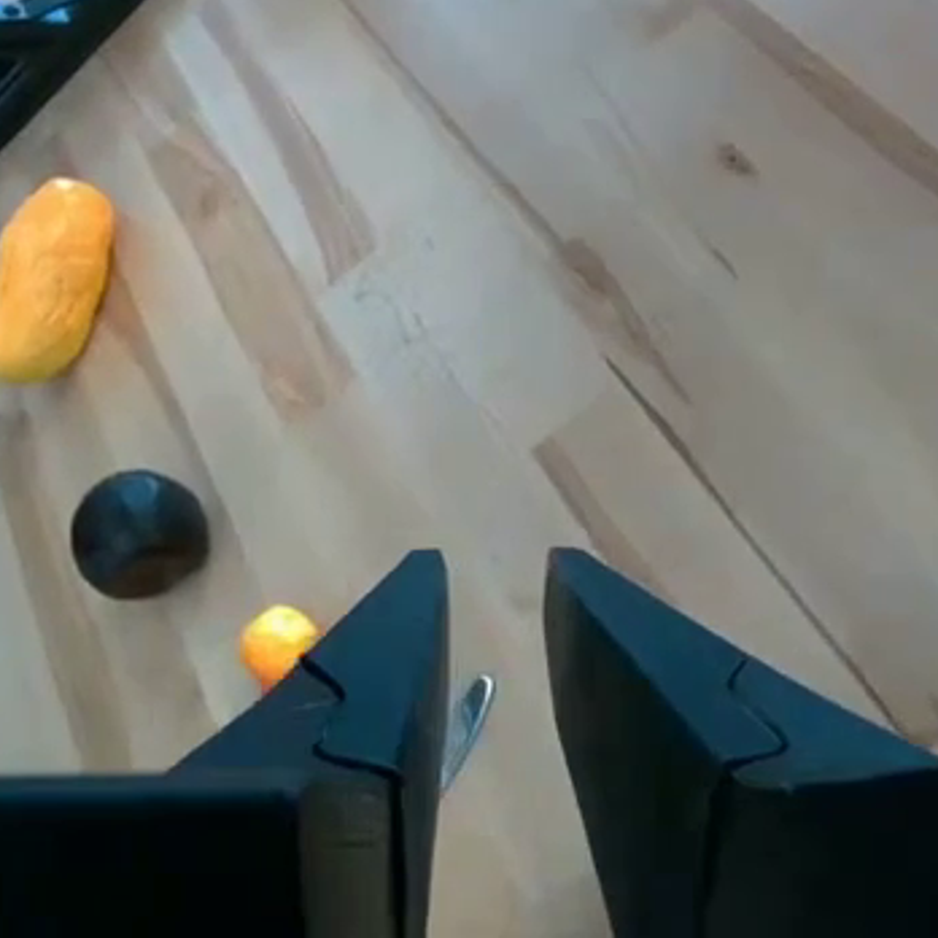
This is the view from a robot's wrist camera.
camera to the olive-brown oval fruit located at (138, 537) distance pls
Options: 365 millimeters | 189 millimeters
365 millimeters
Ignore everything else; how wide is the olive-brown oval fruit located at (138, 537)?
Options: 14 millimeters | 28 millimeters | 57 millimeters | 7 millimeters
57 millimeters
